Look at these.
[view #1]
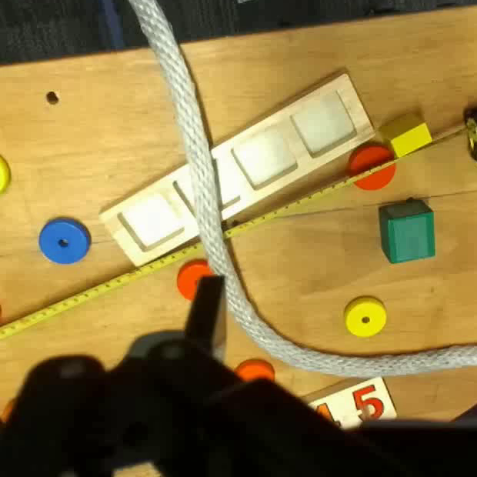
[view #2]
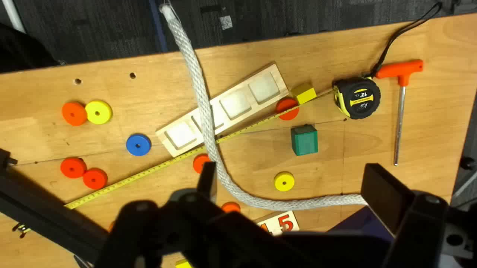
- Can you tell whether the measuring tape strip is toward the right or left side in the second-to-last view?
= left
